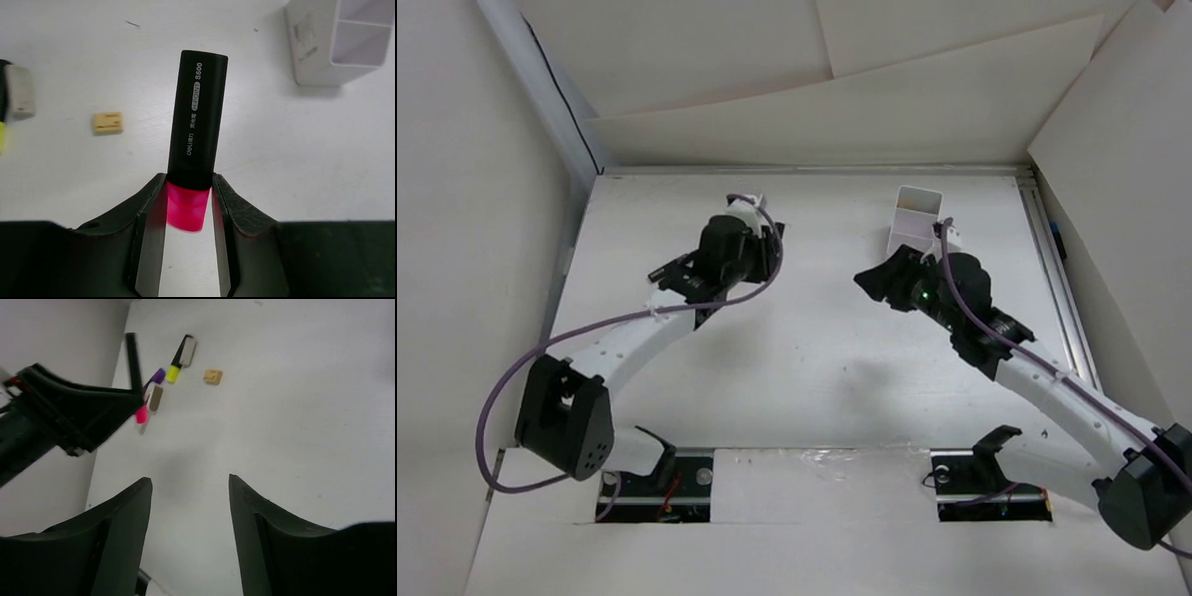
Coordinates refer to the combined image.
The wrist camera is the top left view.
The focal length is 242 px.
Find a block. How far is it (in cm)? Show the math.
Pixel: (108, 122)
Edge pixels: (93, 124), (122, 122)
Span in the image = sqrt((122 - 93)**2 + (124 - 122)**2) = 29 px
True span ~ 3.3 cm
Depth = focal length * true span / span in the image = 242 * 3.3 / 29 = 27.5 cm
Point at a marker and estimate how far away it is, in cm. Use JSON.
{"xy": [197, 111], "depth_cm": 12.4}
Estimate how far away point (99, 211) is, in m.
0.283
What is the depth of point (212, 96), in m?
0.121
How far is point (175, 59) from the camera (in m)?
0.333
